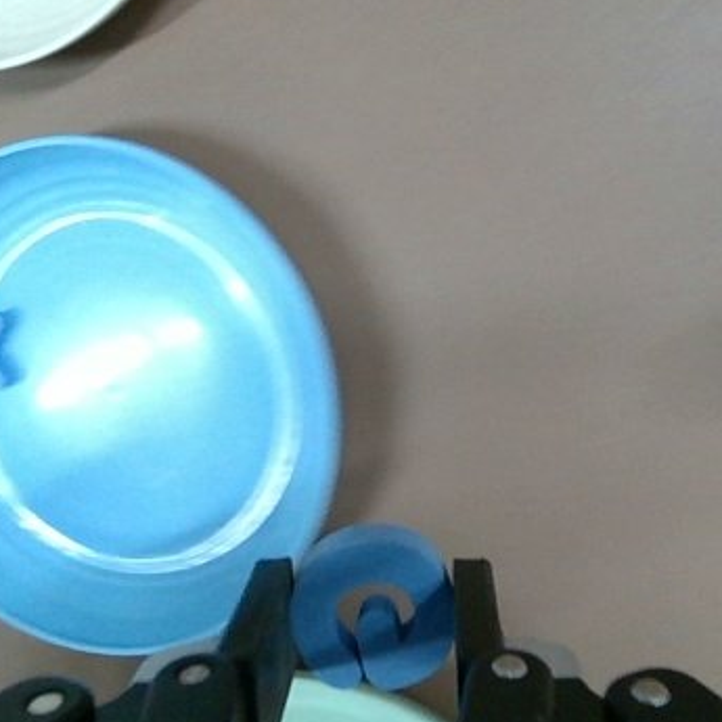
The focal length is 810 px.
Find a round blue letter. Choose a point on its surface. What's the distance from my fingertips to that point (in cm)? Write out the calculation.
Where the fingertips would meet: pixel (371, 599), depth: about 16.4 cm
Round blue letter: pixel (369, 607), depth: about 14.6 cm
Forward = object depth - fingertip depth = 14.6 - 16.4 = -1.8 cm
Right of the fingertips: about 0.1 cm
Down from the fingertips: about -0.5 cm
Total distance = sqrt(forward^2 + right^2 + down^2) = sqrt((-1.8)^2 + 0.1^2 + (-0.5)^2) = 1.9 cm
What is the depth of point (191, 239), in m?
0.301
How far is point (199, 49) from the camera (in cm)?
29.9
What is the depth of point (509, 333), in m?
0.290
